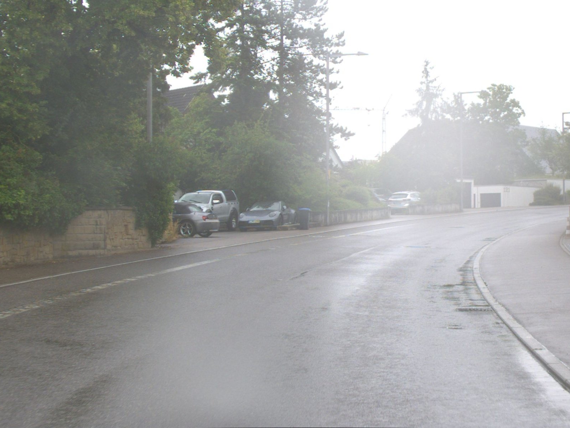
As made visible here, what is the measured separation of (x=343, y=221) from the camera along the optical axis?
5906 cm

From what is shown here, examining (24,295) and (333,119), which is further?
(333,119)

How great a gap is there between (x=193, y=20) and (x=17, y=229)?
18.3 ft

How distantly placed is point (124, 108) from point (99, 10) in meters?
3.19

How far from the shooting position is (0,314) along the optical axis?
49.3 ft

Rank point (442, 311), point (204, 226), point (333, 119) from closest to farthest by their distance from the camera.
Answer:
point (442, 311) < point (204, 226) < point (333, 119)

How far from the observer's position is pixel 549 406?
8.88 meters

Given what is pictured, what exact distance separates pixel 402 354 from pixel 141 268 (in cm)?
1348

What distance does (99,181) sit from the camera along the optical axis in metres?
27.6

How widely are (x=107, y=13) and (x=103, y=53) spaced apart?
493 centimetres

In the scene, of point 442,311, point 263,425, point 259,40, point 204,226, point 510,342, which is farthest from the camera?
point 259,40

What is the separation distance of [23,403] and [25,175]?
631 inches

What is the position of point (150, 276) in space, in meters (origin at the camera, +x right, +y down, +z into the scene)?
(-2.47, 1.14, 22.50)

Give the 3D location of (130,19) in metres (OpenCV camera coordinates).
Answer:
(-3.28, -4.09, 25.92)

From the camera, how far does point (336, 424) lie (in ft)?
26.8

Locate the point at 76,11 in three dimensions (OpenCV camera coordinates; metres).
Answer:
(-4.65, -4.48, 27.20)

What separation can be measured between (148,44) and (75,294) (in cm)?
1323

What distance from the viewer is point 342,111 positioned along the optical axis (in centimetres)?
6600

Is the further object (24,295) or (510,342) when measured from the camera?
(24,295)

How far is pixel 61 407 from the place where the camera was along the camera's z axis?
8.81 meters

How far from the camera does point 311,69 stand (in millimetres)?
64672

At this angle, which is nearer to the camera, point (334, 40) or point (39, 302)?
point (39, 302)

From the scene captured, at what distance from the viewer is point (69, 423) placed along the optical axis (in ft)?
26.5
